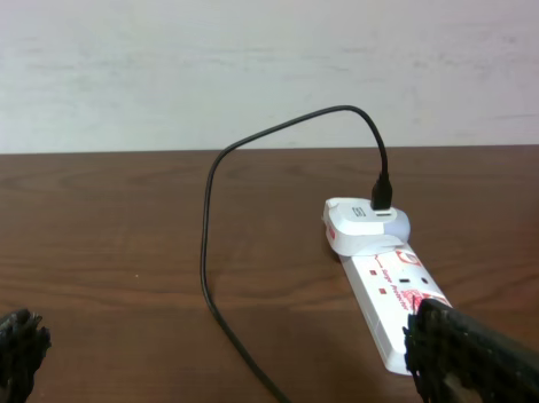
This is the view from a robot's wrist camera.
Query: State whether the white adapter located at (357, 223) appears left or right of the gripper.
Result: right
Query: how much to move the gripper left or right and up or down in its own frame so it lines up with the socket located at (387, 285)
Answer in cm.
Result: right by 13.6 centimetres / down by 11.2 centimetres
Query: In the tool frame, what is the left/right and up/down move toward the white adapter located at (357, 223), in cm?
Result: right by 12.3 centimetres / down by 8.1 centimetres
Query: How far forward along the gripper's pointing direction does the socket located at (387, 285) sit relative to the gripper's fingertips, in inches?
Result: around 6.8 inches
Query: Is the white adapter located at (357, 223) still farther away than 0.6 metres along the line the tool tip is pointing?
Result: nope
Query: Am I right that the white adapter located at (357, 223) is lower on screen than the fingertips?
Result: nope
